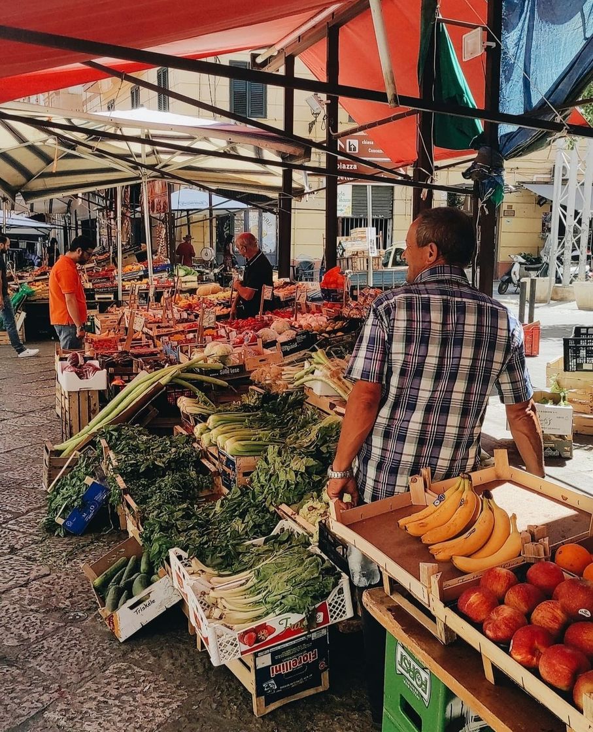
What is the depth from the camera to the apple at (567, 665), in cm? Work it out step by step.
Edges: (543, 650), (576, 680)
Real span parallel to the image plane ≈ 11.1 cm
Apparent span = √((576 - 543)² + (680 - 650)²) = 45 px
Focal length ≈ 660 px
Depth = focal length × real span / apparent span = 660 × 11.1 / 45 = 162.8 cm
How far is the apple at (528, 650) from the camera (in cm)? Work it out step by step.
Edges: (542, 627), (518, 663)
Real span parallel to the image plane ≈ 11.3 cm
Apparent span = √((542 - 518)² + (663 - 627)²) = 43 px
Depth = focal length × real span / apparent span = 660 × 11.3 / 43 = 173.4 cm
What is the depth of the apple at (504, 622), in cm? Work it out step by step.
Edges: (517, 609), (488, 639)
Real span parallel to the image plane ≈ 11.4 cm
Apparent span = √((517 - 488)² + (639 - 609)²) = 42 px
Depth = focal length × real span / apparent span = 660 × 11.4 / 42 = 179.1 cm
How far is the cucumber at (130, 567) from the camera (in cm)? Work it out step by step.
Edges: (135, 555), (123, 582)
Real span parallel to the image plane ≈ 16.7 cm
Apparent span = √((135 - 123)² + (582 - 555)²) = 30 px
Depth = focal length × real span / apparent span = 660 × 16.7 / 30 = 367.4 cm
